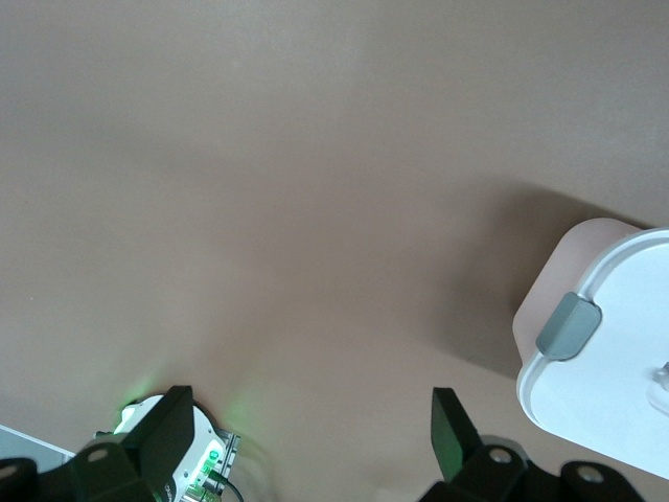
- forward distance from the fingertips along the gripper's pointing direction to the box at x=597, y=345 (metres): 0.207
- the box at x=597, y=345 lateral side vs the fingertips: right
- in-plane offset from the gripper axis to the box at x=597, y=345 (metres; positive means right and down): [0.251, 0.040]
